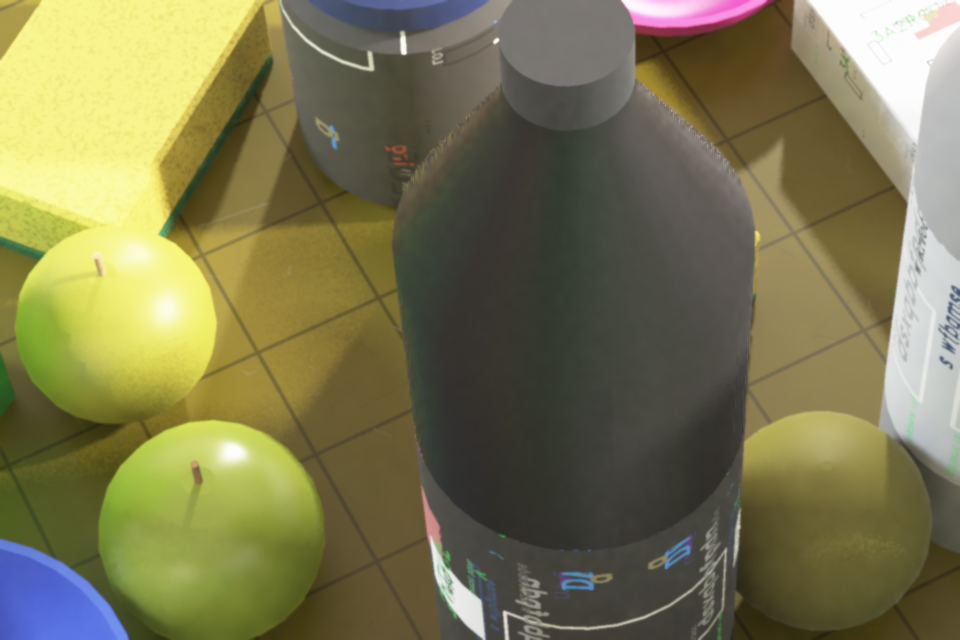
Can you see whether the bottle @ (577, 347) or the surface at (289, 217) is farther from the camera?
the surface at (289, 217)
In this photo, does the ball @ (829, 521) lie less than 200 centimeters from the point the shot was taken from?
yes
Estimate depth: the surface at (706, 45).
approx. 102.3 centimeters
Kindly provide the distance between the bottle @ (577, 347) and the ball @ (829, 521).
approx. 20.1 centimeters
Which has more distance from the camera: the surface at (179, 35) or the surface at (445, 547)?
the surface at (179, 35)
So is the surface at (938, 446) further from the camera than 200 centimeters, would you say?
no
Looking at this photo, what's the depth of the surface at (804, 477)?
approx. 84.9 centimeters
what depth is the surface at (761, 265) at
approx. 97.0 centimeters
